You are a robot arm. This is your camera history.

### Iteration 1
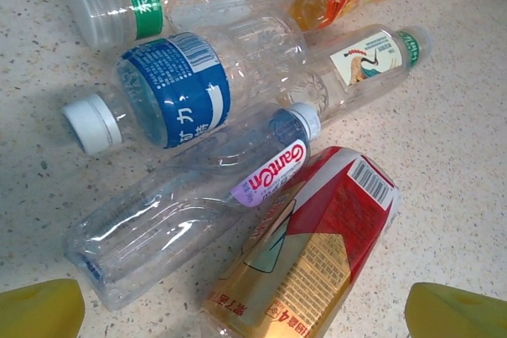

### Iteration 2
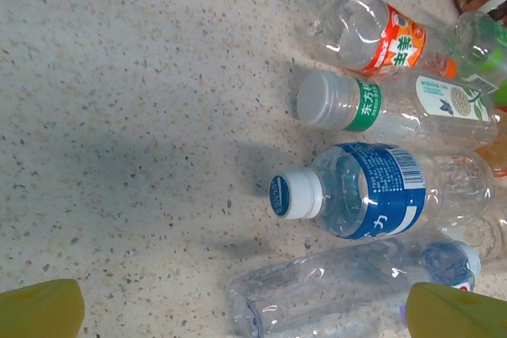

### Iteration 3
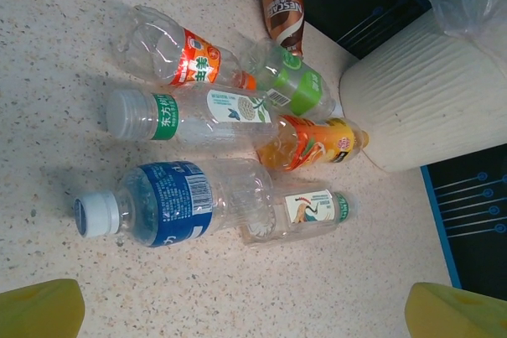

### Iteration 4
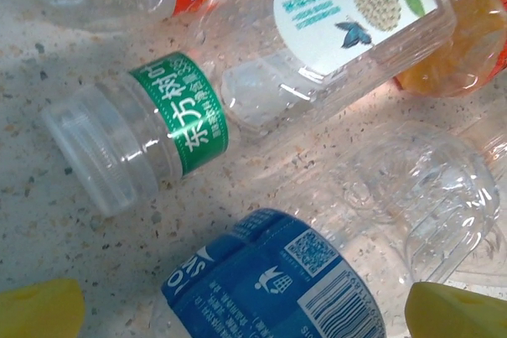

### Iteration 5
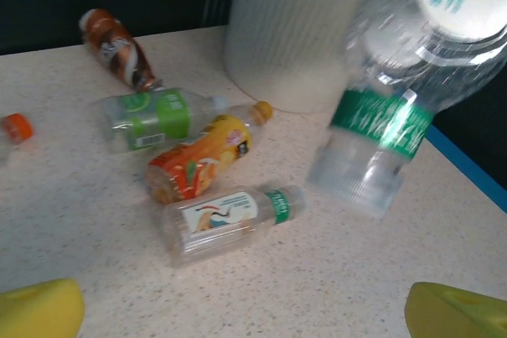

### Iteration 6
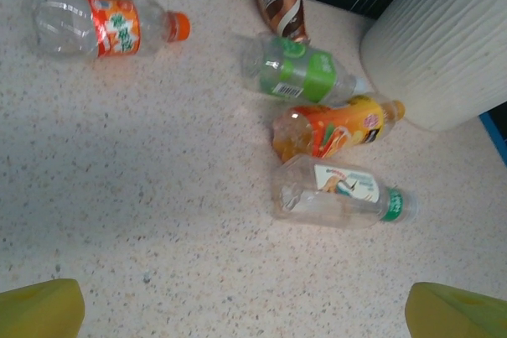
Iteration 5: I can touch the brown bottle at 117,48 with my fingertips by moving 17.0 centimetres to the left, 3.1 centimetres up and 39.4 centimetres forward.
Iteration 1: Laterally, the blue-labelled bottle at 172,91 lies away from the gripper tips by 3.9 centimetres to the left.
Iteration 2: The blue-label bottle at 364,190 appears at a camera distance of 18.7 centimetres.
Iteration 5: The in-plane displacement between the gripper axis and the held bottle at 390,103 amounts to 5.7 centimetres to the right and 4.1 centimetres up.
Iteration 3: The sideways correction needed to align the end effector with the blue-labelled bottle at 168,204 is 5.2 centimetres to the left.
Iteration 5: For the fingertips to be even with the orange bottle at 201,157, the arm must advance 25.7 centimetres.
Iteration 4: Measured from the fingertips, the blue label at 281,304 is 1.5 centimetres away.
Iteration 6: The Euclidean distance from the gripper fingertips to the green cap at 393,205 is 29.5 centimetres.
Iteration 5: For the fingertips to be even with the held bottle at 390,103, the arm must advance 6.1 centimetres.
